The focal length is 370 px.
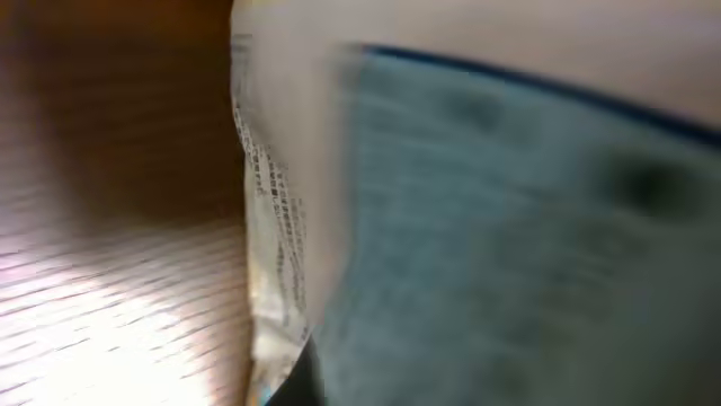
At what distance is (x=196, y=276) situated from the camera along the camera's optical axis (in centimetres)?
11.6

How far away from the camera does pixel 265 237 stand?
4.81 inches

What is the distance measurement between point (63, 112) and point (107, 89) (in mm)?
11

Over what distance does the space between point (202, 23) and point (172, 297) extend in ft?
0.27

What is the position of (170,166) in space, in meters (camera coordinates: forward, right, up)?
(0.103, -0.053, 0.010)

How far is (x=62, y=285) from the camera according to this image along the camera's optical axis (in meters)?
0.10

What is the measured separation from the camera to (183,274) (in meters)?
0.11

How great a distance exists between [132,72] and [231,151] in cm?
3.2

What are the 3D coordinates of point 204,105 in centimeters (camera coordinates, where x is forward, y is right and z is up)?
(10.4, -4.4, 2.7)

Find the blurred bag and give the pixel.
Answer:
(507, 226)

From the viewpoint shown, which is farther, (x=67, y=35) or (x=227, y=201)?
(x=227, y=201)

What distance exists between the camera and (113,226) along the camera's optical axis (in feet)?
0.33

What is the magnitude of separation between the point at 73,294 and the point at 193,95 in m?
0.06

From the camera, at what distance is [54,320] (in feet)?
0.32

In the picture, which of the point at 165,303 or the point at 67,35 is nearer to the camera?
the point at 67,35

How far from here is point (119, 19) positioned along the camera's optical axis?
8.9cm

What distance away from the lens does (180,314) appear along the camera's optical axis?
11.6 centimetres
